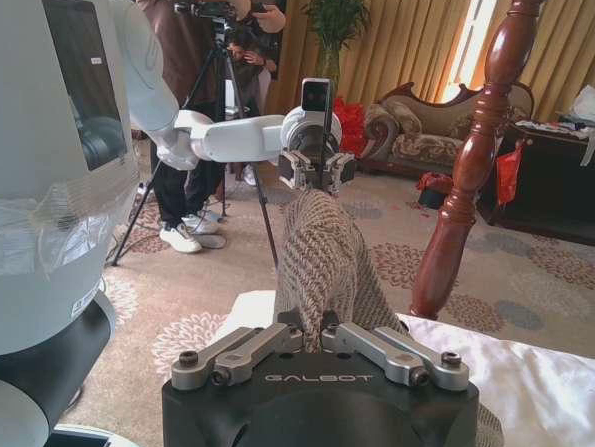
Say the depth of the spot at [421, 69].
4.76 metres
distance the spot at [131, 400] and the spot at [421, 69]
4.73 metres
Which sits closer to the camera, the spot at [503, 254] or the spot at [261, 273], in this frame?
The spot at [261, 273]
